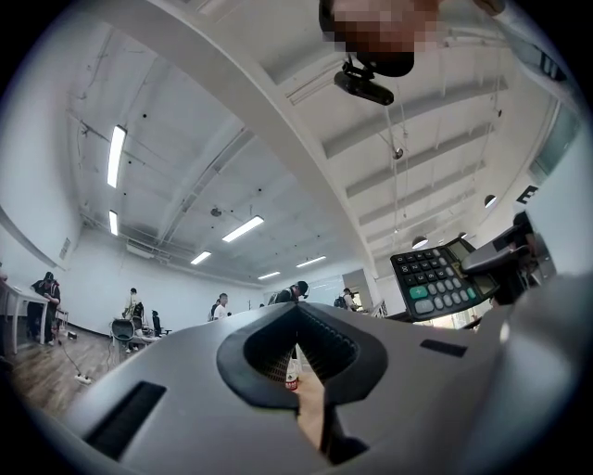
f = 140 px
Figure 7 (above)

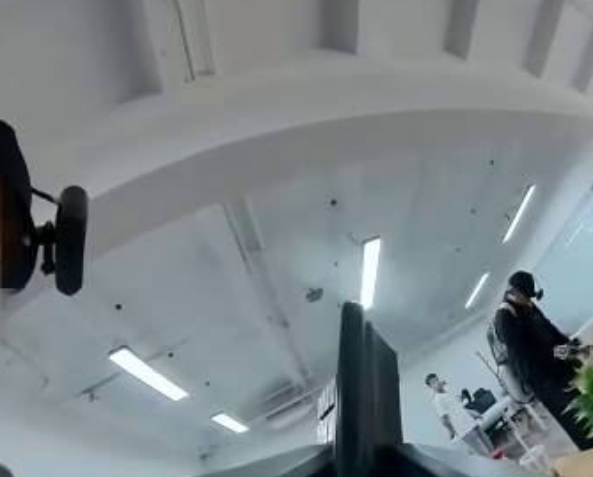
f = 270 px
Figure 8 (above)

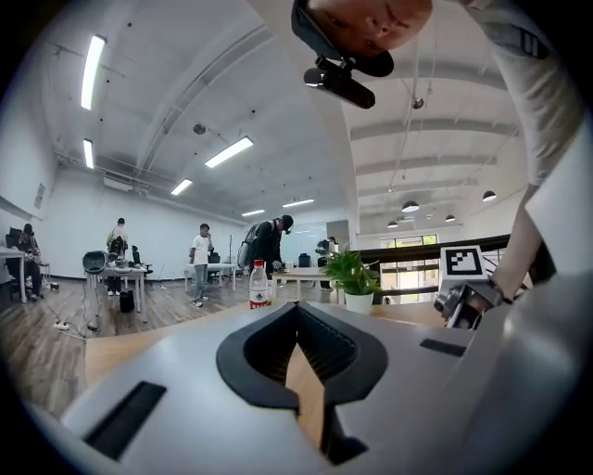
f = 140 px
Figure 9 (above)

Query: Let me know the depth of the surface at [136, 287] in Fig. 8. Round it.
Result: Approximately 2.6 m.
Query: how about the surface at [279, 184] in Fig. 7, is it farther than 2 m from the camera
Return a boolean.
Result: True
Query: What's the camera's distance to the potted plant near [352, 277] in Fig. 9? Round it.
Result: The potted plant near [352, 277] in Fig. 9 sits about 0.4 m away.
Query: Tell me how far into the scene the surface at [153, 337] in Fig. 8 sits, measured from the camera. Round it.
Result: It's roughly 3.0 m from the lens.
